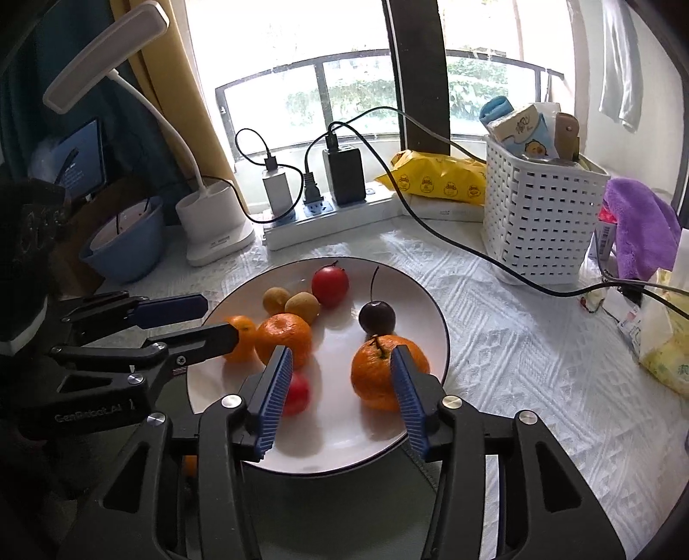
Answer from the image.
Would the stem seen at (378, 346) be farther from the viewpoint than pixel (527, 303)? Reply YES or NO.
NO
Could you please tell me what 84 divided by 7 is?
84 divided by 7 is 12.
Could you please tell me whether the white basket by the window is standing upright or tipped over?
It's standing upright.
camera to the plate seen at (344, 452) distance pls
Answer in meters. Round it.
0.12 m
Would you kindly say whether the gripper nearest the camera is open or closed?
It is open.
The white basket seen at (538, 224): less than 0.3 m from camera? Reply YES or NO.
YES
From the camera, how far is the tomato seen at (297, 392)? Answer in meters. Round it.
0.13 m
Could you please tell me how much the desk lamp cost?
Sorry, the photo can't show that.
